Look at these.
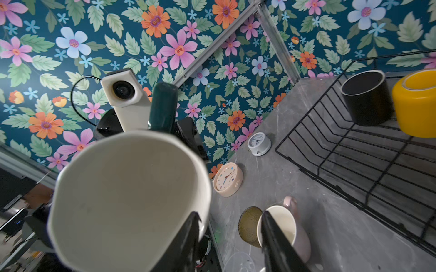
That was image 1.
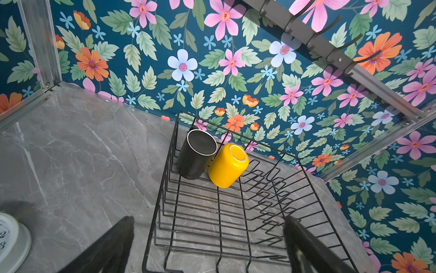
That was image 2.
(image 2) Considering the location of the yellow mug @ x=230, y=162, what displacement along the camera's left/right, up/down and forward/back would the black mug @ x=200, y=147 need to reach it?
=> 7.2 cm right, 3.5 cm down and 1.7 cm forward
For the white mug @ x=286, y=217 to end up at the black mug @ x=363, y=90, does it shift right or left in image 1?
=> Right
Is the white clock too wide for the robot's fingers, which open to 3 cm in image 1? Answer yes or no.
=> Yes
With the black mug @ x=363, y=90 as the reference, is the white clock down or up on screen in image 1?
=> Down
